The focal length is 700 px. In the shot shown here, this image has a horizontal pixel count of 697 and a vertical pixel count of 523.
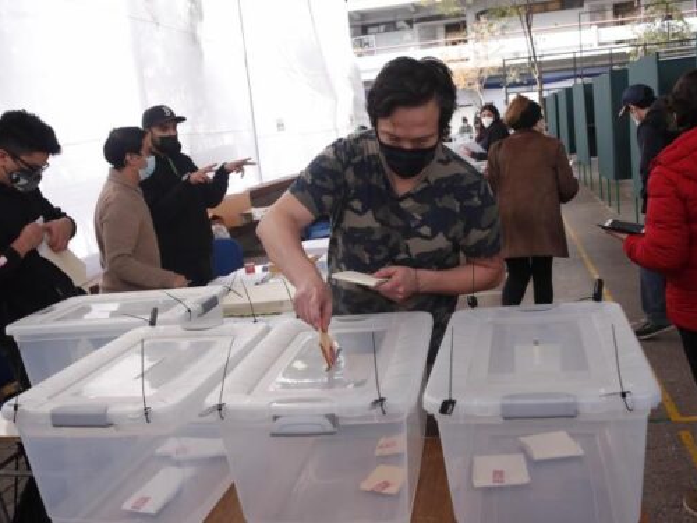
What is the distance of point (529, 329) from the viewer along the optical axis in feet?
5.09

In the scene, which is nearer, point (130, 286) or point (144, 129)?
point (130, 286)

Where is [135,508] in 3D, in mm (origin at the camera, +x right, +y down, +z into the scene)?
(-424, 493, 1399)

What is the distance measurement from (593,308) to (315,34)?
10466 millimetres

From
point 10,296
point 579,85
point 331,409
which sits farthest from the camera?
point 579,85

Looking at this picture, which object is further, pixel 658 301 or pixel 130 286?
pixel 658 301

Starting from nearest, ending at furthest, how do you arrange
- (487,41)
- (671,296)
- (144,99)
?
(671,296) → (144,99) → (487,41)

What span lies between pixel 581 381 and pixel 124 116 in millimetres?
5475

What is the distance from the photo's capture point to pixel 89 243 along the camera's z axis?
5539 millimetres

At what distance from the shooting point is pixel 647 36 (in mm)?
19411

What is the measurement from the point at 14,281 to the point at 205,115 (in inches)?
195

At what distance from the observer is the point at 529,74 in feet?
90.5

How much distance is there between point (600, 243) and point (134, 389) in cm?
718

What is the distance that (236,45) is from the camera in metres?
8.58

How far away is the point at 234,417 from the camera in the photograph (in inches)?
49.8

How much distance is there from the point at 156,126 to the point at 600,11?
3076 centimetres

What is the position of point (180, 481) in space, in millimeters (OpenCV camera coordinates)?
(-349, 458, 1453)

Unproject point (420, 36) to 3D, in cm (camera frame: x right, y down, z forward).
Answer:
(345, -1077, 3331)

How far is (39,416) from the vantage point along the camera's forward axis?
1381mm

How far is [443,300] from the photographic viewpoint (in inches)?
70.3

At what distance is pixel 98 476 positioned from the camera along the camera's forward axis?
1485 mm

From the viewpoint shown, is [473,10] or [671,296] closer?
[671,296]

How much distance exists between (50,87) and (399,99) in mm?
4387
